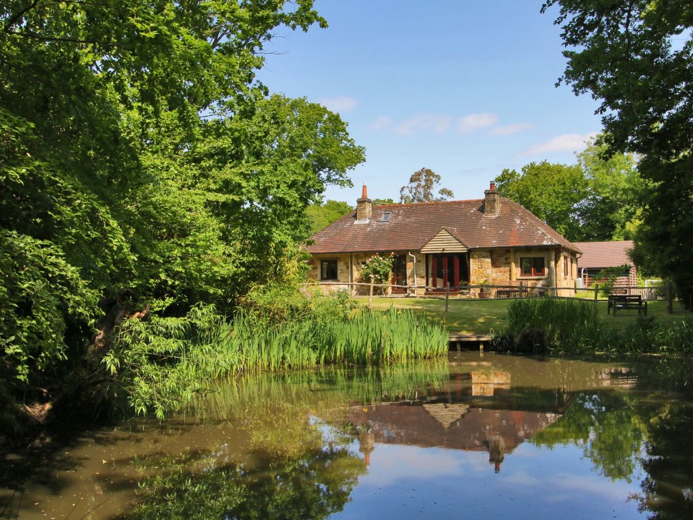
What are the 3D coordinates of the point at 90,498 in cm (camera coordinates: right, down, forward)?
(-246, 229, 579)

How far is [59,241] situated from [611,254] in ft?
138

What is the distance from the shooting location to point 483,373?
12.5 metres

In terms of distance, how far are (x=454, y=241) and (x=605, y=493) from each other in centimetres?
2309

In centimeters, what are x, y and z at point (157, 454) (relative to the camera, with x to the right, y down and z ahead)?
(-224, 231, 713)

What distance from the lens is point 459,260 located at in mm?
29134

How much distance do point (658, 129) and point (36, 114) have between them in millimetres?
13945

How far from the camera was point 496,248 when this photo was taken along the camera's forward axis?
27877 millimetres

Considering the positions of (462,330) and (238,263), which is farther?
(462,330)

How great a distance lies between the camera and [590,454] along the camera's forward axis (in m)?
6.77

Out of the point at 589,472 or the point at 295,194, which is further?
the point at 295,194

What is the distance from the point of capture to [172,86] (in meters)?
5.85

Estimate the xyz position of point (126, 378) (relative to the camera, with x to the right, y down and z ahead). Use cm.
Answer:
(-291, 157, 798)

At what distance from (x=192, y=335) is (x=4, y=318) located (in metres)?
7.60

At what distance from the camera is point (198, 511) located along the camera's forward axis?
17.9 ft

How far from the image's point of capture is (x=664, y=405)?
8.97 metres

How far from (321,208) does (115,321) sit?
172ft

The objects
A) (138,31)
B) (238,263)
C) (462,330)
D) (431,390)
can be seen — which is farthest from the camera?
(462,330)

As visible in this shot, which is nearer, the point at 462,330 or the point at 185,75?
the point at 185,75

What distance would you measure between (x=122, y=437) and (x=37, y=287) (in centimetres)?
440

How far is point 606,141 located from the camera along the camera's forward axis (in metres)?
14.6

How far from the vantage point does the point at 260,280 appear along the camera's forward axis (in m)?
14.2

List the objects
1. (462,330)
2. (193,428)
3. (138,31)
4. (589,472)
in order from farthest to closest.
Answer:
(462,330) > (193,428) > (589,472) > (138,31)
